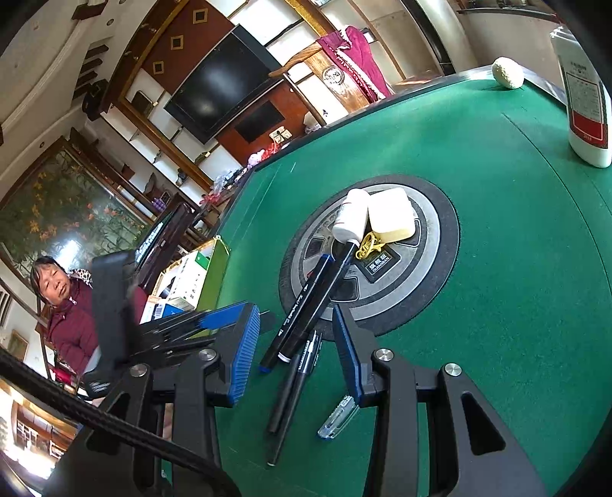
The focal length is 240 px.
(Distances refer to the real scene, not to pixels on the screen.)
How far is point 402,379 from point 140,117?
10.172ft

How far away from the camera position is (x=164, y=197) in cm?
290.6

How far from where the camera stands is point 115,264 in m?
0.116

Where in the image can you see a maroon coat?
[69, 306]

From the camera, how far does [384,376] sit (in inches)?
2.70

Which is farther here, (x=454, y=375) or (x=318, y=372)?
(x=318, y=372)

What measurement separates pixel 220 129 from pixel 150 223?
1.657 metres

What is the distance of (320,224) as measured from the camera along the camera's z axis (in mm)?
322

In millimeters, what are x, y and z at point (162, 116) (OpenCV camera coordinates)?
(-1477, -1528, 2023)

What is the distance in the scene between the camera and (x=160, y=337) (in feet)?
0.566

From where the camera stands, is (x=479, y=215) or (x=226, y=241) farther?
(x=226, y=241)

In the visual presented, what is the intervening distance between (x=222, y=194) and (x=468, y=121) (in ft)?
8.178

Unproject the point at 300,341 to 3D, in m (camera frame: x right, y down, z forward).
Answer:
(0.006, 0.085, 0.215)

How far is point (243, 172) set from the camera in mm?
2385

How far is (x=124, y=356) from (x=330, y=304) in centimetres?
18.7

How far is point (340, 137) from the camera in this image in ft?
1.521

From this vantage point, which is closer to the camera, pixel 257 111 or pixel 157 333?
pixel 157 333

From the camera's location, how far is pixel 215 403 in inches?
2.42
